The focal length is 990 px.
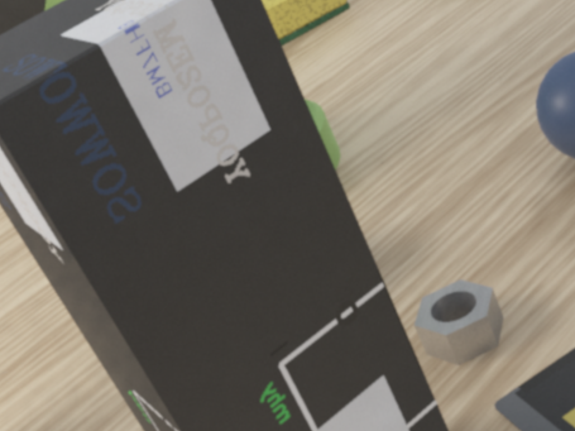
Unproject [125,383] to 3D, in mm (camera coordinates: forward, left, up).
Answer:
(302, 49, -51)

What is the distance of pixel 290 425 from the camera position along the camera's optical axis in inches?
11.27

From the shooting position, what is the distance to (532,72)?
24.18 inches

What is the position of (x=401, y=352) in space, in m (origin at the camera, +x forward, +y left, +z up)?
(0.303, -0.035, -0.042)

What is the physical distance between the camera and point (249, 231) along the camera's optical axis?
0.869ft

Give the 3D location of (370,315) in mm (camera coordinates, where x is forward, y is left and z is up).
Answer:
(293, -25, -30)

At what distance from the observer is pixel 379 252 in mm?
509

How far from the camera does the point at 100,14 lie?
10.13 inches

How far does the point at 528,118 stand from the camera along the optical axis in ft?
1.858

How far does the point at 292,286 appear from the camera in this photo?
0.906 ft

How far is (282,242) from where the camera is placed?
271 millimetres

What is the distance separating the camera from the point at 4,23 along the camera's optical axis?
1.015 meters
